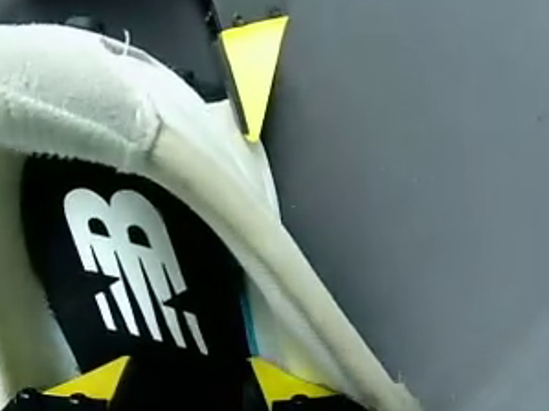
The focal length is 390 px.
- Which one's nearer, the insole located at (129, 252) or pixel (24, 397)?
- Pixel (24, 397).
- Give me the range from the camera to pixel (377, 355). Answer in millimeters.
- Roughly 151 mm.
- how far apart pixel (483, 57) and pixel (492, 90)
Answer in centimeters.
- Roughly 1.5 cm.
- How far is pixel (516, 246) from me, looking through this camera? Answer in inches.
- Roughly 6.0 in.
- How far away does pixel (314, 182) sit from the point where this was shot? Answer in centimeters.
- Roughly 14.5 cm.
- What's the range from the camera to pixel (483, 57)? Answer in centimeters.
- Roughly 14.8 cm.
